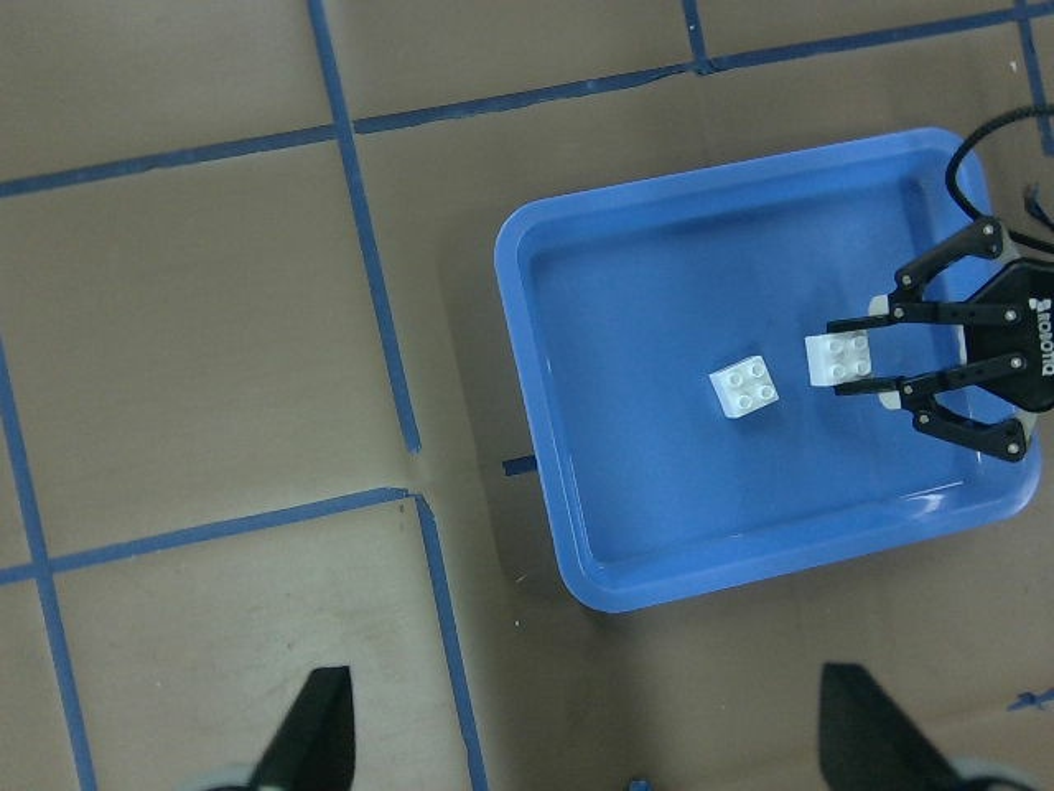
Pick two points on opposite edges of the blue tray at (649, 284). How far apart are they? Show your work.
True span ≈ 26.4 cm
Edges: (726, 166), (810, 566)
Span in the image = √((810 - 726)² + (566 - 166)²) = 409 px
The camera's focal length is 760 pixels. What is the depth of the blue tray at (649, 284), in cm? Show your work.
Depth = focal length · true span / span in the image = 760 · 26.4 / 409 = 49.1 cm
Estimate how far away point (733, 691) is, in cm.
52.2
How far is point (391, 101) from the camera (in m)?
0.502
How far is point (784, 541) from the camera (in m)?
0.508
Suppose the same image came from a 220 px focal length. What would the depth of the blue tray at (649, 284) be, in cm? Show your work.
Depth = focal length · true span / span in the image = 220 · 26.4 / 409 = 14.2 cm
